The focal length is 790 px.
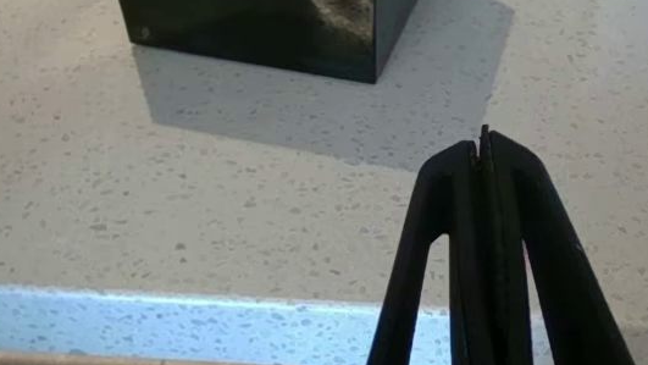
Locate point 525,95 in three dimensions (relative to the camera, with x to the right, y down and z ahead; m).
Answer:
(0.091, -0.039, 0.347)

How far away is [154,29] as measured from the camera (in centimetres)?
38.3

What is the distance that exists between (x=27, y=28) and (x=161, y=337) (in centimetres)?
19.6

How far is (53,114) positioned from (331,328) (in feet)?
0.538

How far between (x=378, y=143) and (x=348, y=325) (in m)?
0.087

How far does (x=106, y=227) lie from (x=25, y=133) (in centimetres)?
7.2

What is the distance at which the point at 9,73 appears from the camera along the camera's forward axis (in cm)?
37.8

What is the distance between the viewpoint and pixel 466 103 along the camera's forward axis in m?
0.346

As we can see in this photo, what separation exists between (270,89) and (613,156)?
0.153 metres

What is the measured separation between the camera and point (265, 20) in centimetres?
35.8

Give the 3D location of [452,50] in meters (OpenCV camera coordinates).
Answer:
(0.062, -0.063, 0.375)

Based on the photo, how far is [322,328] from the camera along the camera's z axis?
0.277 meters

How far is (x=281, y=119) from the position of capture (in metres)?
0.344

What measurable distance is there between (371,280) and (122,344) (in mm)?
95

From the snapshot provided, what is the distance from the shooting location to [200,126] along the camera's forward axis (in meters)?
0.343

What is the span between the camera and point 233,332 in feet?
0.928

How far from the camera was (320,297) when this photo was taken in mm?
274

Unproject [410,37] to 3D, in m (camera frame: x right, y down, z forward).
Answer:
(0.043, -0.071, 0.386)
